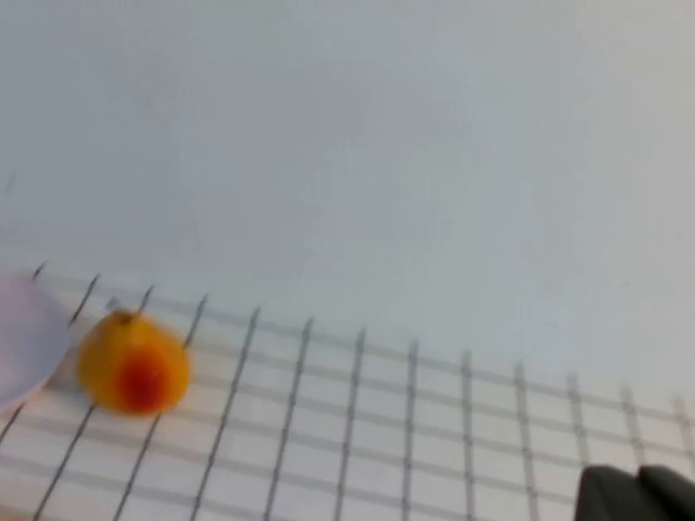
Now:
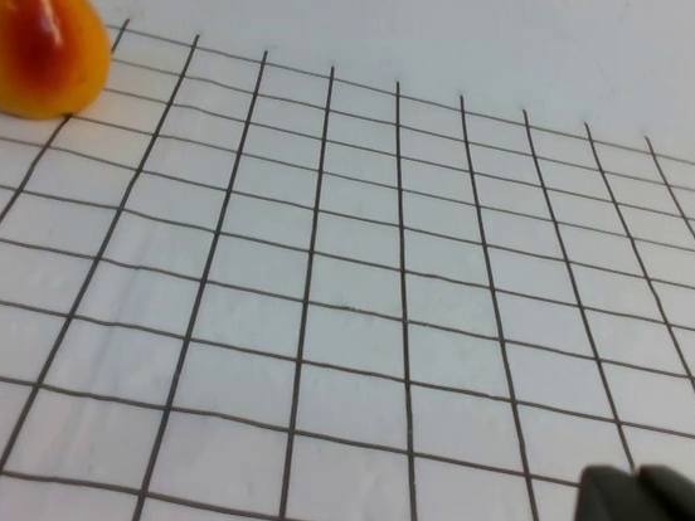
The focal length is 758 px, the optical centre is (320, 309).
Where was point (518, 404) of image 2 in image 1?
out of view
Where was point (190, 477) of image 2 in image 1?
out of view
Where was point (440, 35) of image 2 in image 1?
[447, 309]
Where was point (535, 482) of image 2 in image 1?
out of view
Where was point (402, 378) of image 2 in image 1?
out of view
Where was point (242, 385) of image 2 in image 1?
out of view
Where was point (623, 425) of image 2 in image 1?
out of view
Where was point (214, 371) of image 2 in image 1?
out of view
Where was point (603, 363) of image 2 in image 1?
out of view
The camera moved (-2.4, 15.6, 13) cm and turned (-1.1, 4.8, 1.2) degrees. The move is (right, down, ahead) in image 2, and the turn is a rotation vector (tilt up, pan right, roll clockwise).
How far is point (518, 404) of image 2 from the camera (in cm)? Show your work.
Same point in image 1: out of view, so can't triangulate
Depth by eye: about 30.7 cm
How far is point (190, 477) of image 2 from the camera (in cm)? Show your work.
Same point in image 1: out of view, so can't triangulate
Depth by eye: about 24.9 cm
